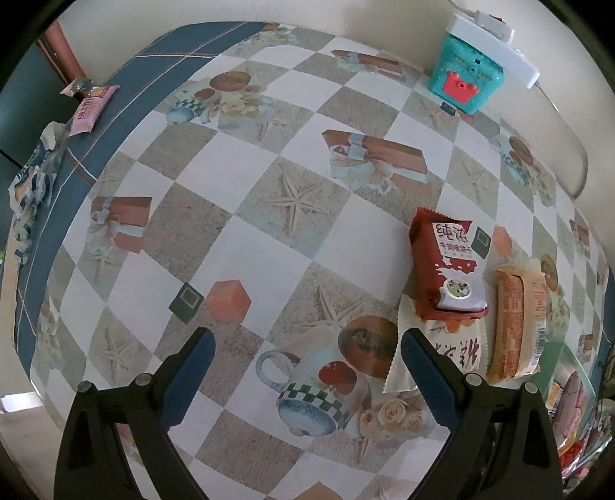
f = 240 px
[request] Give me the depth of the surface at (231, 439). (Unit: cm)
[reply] 12.9
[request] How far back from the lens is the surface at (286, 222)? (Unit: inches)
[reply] 6.4
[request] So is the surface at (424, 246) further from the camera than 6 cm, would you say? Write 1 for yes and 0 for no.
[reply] 1
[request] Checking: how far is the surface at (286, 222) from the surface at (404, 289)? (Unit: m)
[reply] 0.095
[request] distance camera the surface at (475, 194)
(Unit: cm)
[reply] 17.4
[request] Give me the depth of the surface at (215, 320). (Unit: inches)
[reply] 5.8
